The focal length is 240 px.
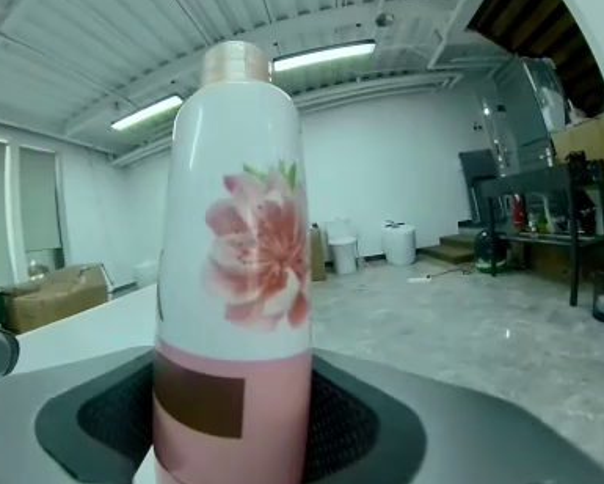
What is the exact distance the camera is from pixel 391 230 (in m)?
3.397

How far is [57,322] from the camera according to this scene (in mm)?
430

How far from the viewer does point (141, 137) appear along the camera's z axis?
3.393 meters

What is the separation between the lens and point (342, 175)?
12.096 feet

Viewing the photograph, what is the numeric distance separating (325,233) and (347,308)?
5.890 ft

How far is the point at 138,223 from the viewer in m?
3.714

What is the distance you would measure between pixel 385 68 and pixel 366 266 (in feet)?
9.972

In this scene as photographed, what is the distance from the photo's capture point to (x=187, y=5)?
1.342 metres

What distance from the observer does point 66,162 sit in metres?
2.341

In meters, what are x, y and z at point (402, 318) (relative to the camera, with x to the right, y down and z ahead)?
(0.727, 0.536, 1.693)

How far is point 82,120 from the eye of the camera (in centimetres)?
204.6

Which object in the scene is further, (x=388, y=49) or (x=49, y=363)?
(x=388, y=49)

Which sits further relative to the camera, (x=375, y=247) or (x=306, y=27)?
(x=375, y=247)

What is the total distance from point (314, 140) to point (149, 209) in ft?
10.420

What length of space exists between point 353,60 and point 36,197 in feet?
16.309

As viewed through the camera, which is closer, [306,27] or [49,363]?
[49,363]

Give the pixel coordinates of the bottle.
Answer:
(231, 338)

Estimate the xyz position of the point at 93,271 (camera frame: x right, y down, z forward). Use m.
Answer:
(-2.010, 0.336, 1.730)
